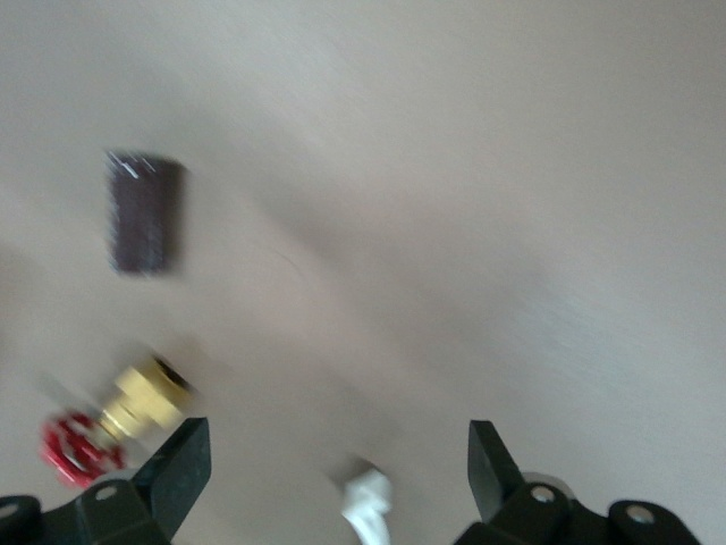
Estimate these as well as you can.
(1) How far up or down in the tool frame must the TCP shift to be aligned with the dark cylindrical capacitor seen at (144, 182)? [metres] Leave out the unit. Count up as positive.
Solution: +0.105
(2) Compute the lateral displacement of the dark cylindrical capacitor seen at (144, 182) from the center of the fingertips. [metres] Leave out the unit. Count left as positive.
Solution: +0.101
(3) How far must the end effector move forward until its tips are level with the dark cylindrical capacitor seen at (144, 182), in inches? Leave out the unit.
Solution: 2.5
